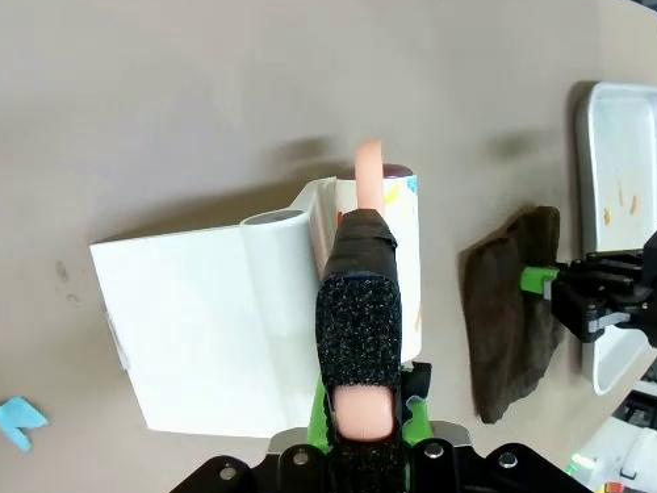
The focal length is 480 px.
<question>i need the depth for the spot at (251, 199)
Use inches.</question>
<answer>Around 10.0 inches.</answer>
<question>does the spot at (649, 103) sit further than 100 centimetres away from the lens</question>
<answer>No.</answer>
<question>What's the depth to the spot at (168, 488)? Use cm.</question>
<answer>The depth is 24.2 centimetres.</answer>
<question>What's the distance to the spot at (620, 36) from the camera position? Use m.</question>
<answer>Maybe 0.498 metres.</answer>
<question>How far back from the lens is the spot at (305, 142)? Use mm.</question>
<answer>267 millimetres.</answer>
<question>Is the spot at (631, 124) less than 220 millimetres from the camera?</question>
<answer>No.</answer>
